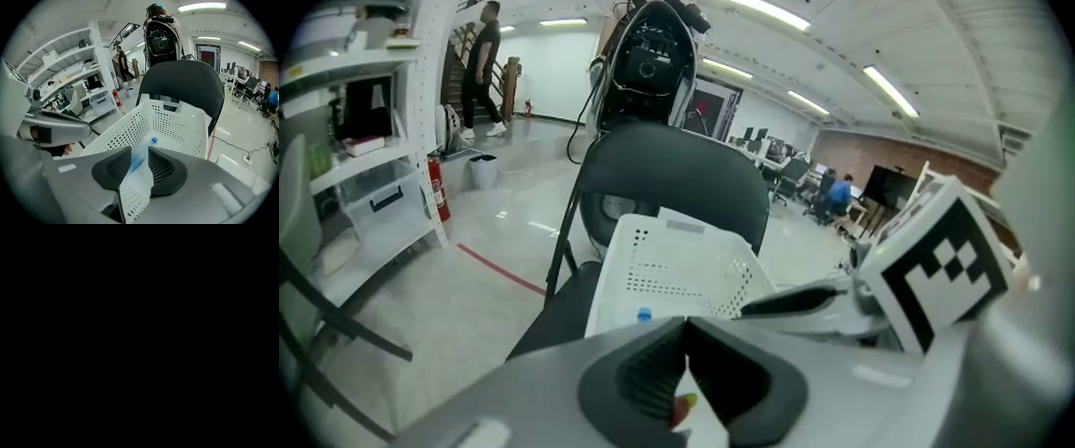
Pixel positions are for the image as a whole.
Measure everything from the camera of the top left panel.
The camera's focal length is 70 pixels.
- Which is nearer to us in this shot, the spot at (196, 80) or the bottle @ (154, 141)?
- the spot at (196, 80)
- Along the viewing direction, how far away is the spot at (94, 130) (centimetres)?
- 89.1 centimetres
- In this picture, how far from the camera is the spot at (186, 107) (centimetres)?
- 21.9 centimetres
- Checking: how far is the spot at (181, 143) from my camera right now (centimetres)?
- 29.9 centimetres
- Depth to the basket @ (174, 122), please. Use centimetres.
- 28.1 centimetres
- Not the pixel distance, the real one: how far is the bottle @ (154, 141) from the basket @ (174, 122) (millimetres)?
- 146 millimetres
